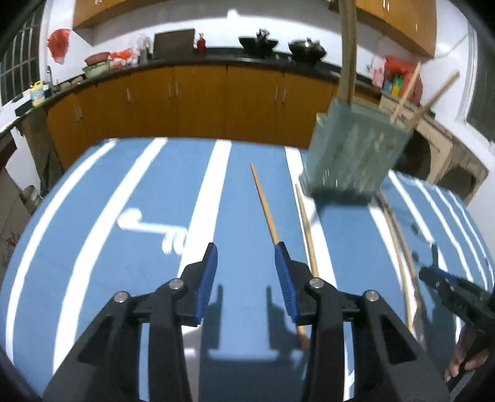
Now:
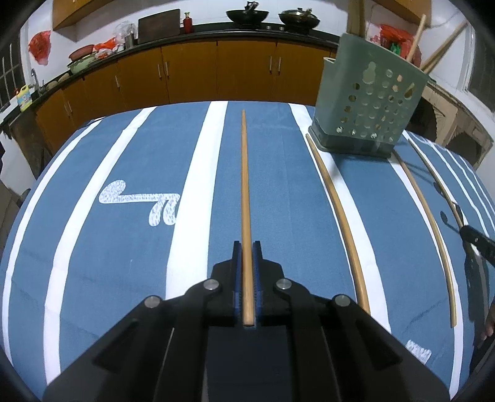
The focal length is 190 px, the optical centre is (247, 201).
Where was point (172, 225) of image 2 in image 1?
[180, 254]
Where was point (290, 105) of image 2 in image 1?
[285, 149]
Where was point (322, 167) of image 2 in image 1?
[303, 213]
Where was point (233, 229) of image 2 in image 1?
[227, 260]
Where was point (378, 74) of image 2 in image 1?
[361, 135]
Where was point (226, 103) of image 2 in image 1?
[229, 143]
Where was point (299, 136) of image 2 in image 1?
[289, 182]
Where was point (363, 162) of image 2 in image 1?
[343, 207]
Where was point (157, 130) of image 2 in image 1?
[169, 165]
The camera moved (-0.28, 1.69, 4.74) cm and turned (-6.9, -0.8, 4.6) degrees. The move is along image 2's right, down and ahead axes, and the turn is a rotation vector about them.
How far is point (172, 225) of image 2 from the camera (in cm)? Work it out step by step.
Same point in image 1: (180, 254)
Lens distortion: small
Corrected for the turn = (180, 254) rotated by (6.9, 0.8, -4.6) degrees = (188, 235)
Disparity in x = 188 - 172 = 16 px
Pixels from centre = 188 - 247 = -59 px
Depth = (focal length · move right - pixels from centre · move ahead) / disparity = (190 · (-0.28) - (-59) · 4.74) / 16 = (-53.2 - (-279.66)) / 16 = 226.46 / 16 = 14.2 cm
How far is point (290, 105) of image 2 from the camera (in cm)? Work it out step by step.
Same point in image 1: (285, 149)
Lens distortion: too large to triangulate
Estimated depth ≈ 29.1 cm
